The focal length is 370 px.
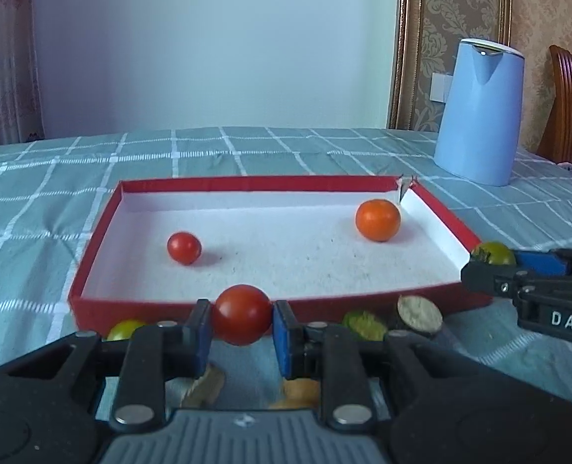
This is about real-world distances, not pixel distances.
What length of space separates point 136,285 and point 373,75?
107.4 cm

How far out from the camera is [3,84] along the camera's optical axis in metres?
0.873

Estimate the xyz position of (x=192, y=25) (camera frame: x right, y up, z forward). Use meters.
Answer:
(-0.277, 0.646, 1.007)

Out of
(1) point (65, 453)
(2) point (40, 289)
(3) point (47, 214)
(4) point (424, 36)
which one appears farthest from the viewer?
(4) point (424, 36)

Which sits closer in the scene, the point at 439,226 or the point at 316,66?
the point at 439,226

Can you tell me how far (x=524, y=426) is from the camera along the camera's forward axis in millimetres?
52

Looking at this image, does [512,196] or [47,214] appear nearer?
[47,214]

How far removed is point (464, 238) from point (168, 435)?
32.1cm

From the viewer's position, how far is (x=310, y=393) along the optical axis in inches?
6.92

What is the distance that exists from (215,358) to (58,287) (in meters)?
0.138

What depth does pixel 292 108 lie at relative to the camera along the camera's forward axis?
115.4 centimetres

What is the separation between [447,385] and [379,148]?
0.619 metres

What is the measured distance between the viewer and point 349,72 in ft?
3.599

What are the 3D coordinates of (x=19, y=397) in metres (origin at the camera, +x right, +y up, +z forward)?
(-0.051, -0.034, 0.054)

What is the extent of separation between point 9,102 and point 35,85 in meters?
0.141

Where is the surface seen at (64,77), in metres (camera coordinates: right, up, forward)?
(-0.756, 0.537, 1.039)

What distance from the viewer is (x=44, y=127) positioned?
44.02 inches

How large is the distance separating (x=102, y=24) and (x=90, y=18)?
5.4 centimetres

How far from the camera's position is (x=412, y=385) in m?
0.073

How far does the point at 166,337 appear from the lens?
0.098m

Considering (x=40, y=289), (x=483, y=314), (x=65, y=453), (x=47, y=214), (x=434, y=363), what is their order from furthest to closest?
(x=47, y=214) > (x=483, y=314) > (x=40, y=289) > (x=434, y=363) > (x=65, y=453)

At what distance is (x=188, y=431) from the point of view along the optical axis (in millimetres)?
56

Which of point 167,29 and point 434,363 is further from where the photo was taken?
point 167,29
